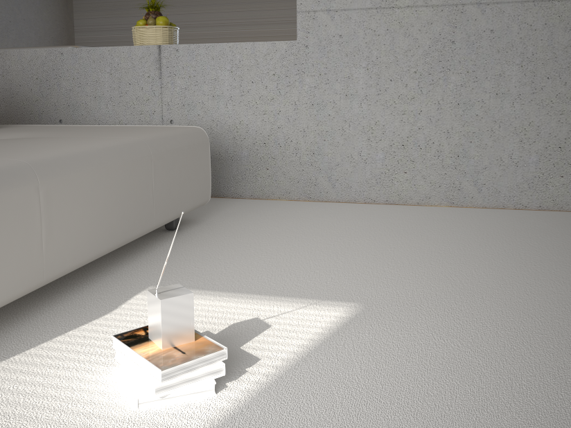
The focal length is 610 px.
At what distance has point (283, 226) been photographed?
3257 mm

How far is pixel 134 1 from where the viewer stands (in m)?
8.25

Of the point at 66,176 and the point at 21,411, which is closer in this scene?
the point at 21,411

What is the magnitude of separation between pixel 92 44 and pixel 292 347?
7816 mm

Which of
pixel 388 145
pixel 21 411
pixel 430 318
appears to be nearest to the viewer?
pixel 21 411

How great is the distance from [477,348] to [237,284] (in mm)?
926

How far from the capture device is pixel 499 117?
351 centimetres

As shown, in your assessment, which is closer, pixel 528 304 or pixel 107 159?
pixel 528 304

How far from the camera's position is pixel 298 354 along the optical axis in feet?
5.78

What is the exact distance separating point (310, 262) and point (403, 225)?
2.67ft

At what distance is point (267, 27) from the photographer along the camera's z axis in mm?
7842

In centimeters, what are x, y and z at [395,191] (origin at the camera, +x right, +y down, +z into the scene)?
(67, -14, 376)

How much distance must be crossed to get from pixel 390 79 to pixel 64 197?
2181mm

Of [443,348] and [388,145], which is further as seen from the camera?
[388,145]

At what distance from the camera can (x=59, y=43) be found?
8.29 meters

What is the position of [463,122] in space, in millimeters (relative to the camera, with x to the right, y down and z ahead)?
(1048, -535, 3565)

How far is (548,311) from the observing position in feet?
6.73

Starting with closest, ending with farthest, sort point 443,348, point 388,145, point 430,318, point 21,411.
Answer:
1. point 21,411
2. point 443,348
3. point 430,318
4. point 388,145

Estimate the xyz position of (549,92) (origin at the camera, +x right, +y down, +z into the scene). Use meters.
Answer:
(1.49, -0.68, 3.41)

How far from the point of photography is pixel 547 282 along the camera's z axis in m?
2.32

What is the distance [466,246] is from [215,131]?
73.0 inches

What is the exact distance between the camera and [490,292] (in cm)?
223

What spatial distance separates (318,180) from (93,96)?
1.67 meters
